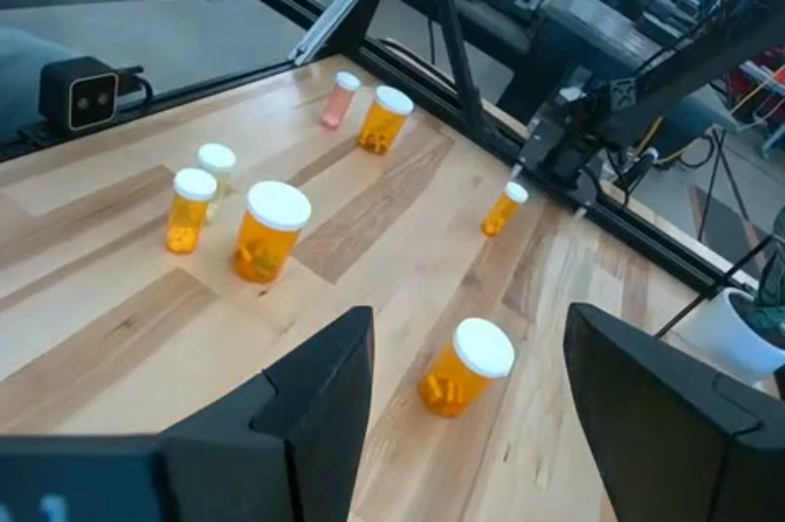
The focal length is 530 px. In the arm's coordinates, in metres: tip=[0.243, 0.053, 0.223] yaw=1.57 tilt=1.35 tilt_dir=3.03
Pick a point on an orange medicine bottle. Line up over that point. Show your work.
Orange medicine bottle: pixel (475, 359)
Going straight down, the gripper lands: below the image
Offset right in the image: about 0.108 m
Offset up in the image: about 0.167 m
Image right, in the arm's axes = (cos(yaw), sin(yaw)) = (cos(1.57), sin(1.57)) = (0.001, 1.000)
Image up, in the arm's axes = (-sin(yaw), cos(yaw)) = (-1.000, 0.001)
Move = offset right * image right + offset up * image up = 0.108 * (0.001, 1.000) + 0.167 * (-1.000, 0.001) = (-0.167, 0.108) m
Goal = tip + move = (0.243, 0.053) + (-0.167, 0.108) = (0.076, 0.161) m
Distance to move = sqrt((-0.167)^2 + 0.108^2) = 0.199 m
Lined up already (within 0.02 m)? 0.199 >= 0.02, so no
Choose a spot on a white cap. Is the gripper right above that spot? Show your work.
White cap: pixel (276, 202)
Going straight down, the gripper lands: below the image
Offset right in the image: about -0.049 m
Offset up in the image: about 0.243 m
Image right, in the arm's axes = (cos(yaw), sin(yaw)) = (cos(1.57), sin(1.57)) = (0.001, 1.000)
Image up, in the arm's axes = (-sin(yaw), cos(yaw)) = (-1.000, 0.001)
Move = offset right * image right + offset up * image up = -0.049 * (0.001, 1.000) + 0.243 * (-1.000, 0.001) = (-0.243, -0.049) m
Goal = tip + move = (0.243, 0.053) + (-0.243, -0.049) = (0.000, 0.004) m
Distance to move = sqrt((-0.243)^2 + (-0.049)^2) = 0.248 m
Lined up (within 0.02 m)? 0.248 >= 0.02, so no
